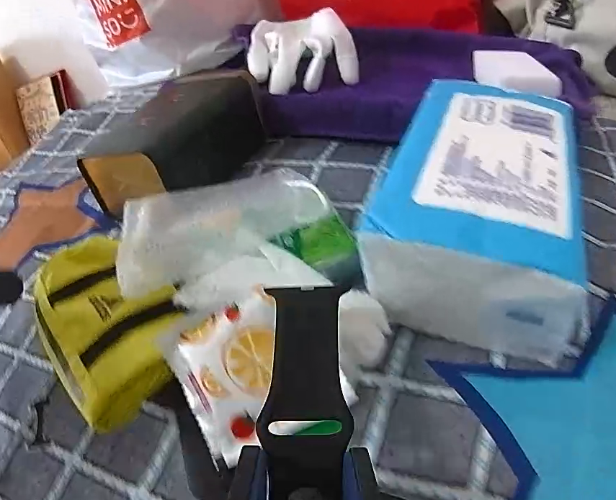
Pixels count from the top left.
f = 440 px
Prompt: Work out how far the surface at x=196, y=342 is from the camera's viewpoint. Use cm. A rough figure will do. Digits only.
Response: 17

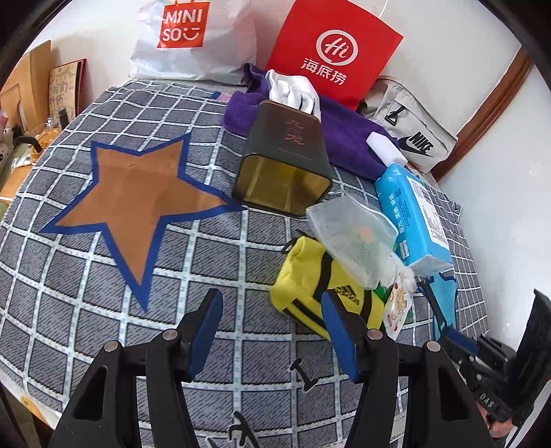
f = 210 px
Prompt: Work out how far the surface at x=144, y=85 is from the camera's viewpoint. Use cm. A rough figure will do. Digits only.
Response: 25

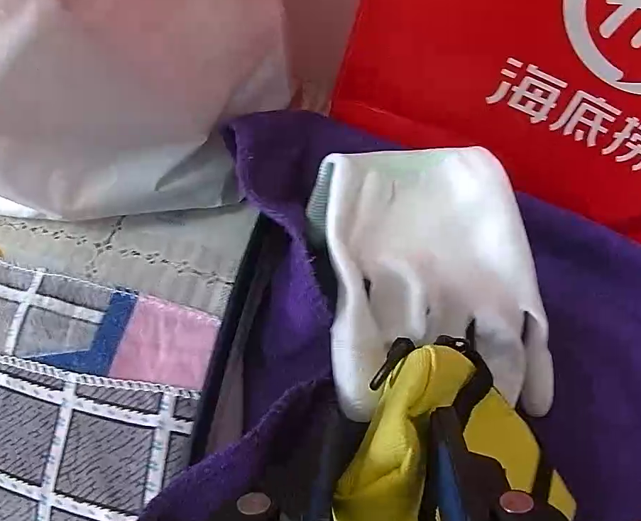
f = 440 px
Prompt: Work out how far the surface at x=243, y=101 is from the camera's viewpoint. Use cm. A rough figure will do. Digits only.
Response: 18

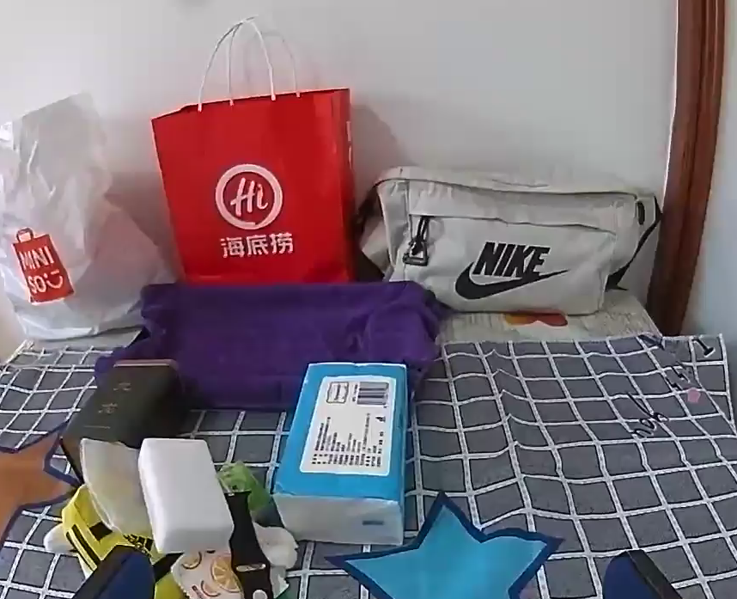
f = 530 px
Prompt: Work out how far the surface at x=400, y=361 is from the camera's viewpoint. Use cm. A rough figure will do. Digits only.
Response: 52

